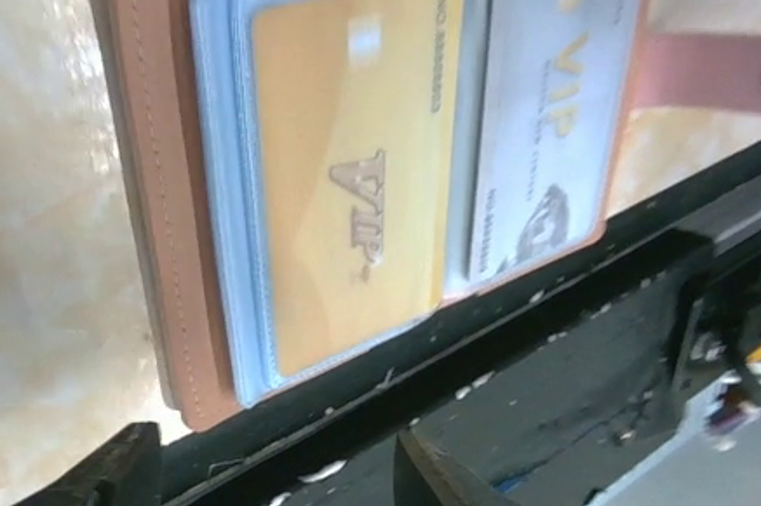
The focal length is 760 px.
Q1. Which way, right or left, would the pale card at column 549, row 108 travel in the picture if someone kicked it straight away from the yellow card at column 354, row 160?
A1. right

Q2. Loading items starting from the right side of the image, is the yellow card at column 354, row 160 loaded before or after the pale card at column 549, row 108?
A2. after

